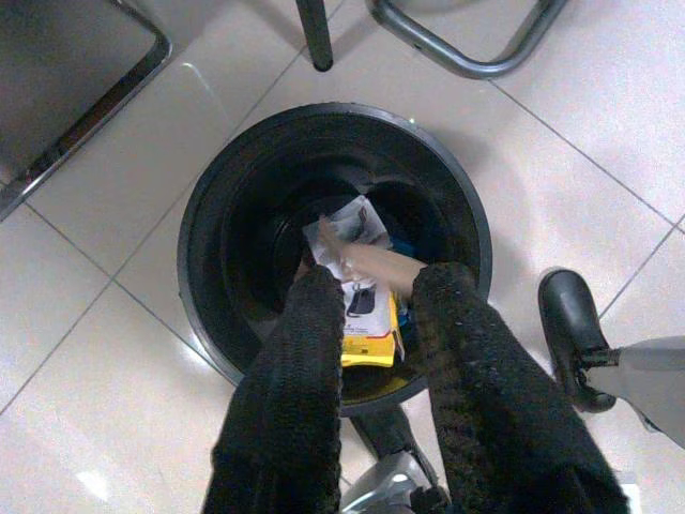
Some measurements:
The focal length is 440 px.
Prompt: Can you tell if the spot at pixel (489, 243) is closer to the camera than the yellow packet at pixel (369, 341)? True or false?
Response: True.

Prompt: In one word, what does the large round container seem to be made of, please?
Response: Plastic

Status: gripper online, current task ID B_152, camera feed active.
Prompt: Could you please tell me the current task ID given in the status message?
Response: The current task ID is B_152.

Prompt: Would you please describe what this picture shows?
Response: A gripper with two dark fingers is held over a round black bin containing some discarded items, on a pale tiled floor with metal furniture legs nearby.

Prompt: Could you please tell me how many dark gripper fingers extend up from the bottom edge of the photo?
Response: There are two dark gripper fingers.

Prompt: In the actual world, the trash at pixel (359, 272) is how far from the yellow packet at pixel (369, 341) (cm)?
Response: 7.9cm.

